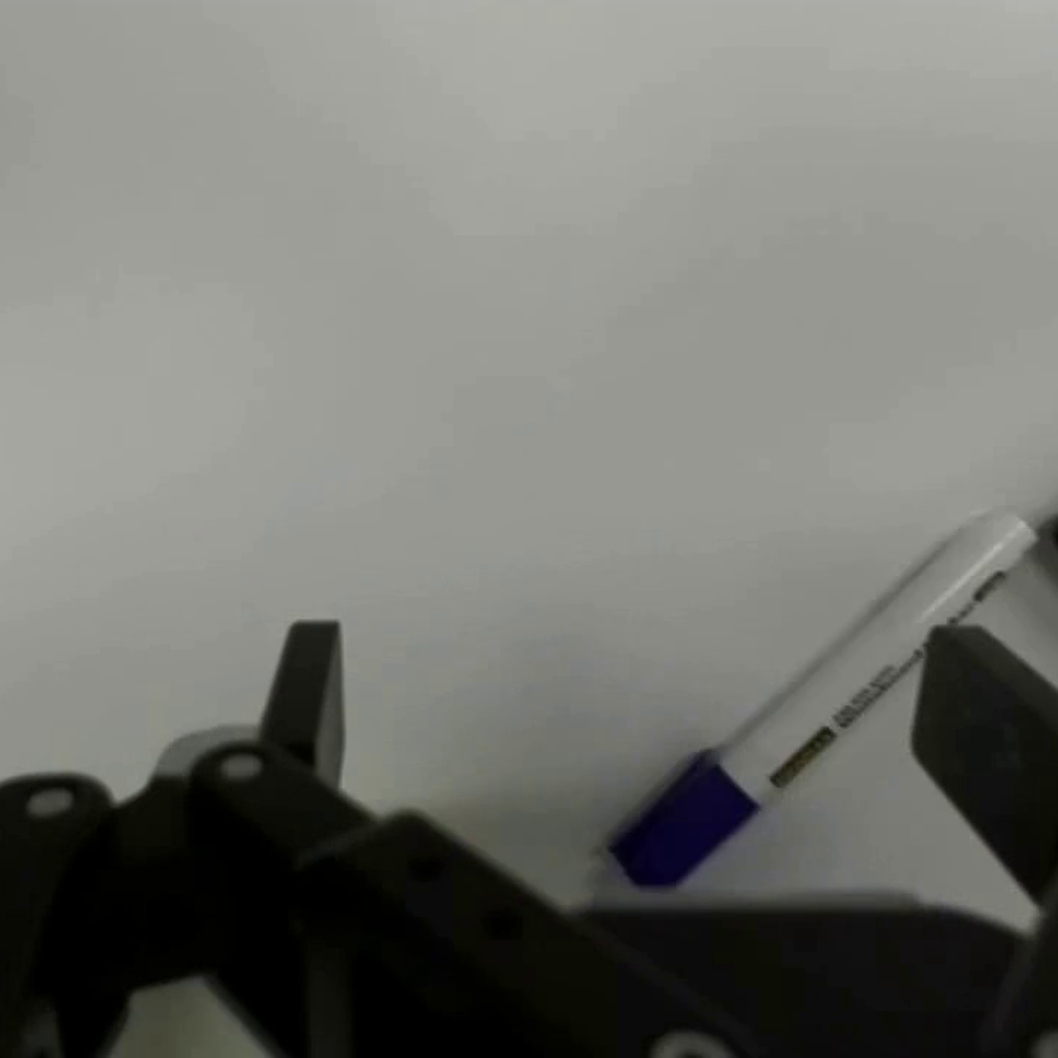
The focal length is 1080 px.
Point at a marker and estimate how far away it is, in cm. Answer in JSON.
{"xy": [726, 783], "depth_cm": 27.6}
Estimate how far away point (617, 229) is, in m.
0.272
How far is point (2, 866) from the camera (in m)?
0.099
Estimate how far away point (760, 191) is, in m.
0.269
